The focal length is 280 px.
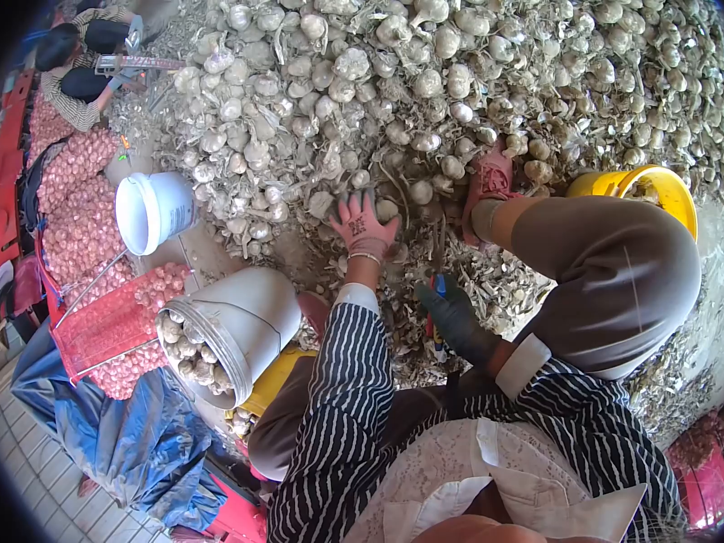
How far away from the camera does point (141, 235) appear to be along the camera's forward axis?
640mm

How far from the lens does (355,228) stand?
0.539 metres

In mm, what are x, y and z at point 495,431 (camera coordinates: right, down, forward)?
(137, 171, 232)

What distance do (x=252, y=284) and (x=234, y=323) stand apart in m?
0.130

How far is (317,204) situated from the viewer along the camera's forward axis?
599mm

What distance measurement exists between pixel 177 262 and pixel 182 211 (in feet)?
1.084

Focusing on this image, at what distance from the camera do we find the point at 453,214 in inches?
22.26

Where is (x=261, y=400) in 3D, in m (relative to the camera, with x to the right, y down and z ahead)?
(-0.271, 0.341, 0.649)

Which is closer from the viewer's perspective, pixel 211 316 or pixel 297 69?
pixel 297 69

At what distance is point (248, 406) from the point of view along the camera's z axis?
24.35 inches

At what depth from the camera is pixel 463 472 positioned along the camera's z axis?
18.4 centimetres

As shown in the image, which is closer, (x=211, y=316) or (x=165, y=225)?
(x=211, y=316)

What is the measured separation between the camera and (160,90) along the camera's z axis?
28.89 inches

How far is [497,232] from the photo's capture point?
0.432 meters

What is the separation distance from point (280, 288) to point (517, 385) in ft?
2.121

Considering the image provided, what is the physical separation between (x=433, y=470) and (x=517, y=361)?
18.2cm

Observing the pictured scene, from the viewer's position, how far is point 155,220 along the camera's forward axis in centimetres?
63.5

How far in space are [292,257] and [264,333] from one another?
0.246 metres

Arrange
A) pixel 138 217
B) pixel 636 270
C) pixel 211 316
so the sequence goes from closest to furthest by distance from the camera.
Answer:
pixel 636 270 < pixel 211 316 < pixel 138 217

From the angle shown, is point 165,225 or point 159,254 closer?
point 165,225

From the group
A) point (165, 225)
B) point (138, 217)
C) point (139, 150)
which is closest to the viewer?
point (138, 217)

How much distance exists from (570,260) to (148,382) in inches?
84.72

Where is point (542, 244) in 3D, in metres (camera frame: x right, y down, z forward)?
(0.236, -0.035, 0.309)
